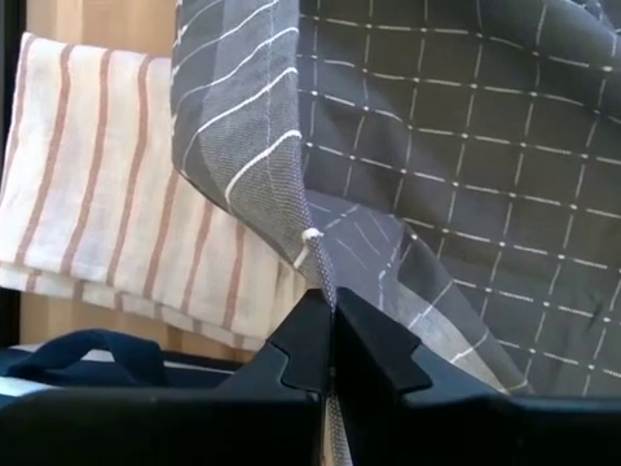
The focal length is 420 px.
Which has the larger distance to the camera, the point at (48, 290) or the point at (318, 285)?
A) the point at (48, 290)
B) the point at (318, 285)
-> A)
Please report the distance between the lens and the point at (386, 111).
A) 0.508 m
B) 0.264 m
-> B)
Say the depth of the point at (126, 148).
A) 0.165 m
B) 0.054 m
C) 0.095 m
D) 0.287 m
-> D)
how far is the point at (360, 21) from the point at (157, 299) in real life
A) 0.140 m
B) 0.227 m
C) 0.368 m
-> B)
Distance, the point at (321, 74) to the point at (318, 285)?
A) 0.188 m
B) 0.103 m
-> A)
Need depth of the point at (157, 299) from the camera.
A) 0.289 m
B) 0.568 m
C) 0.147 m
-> A)
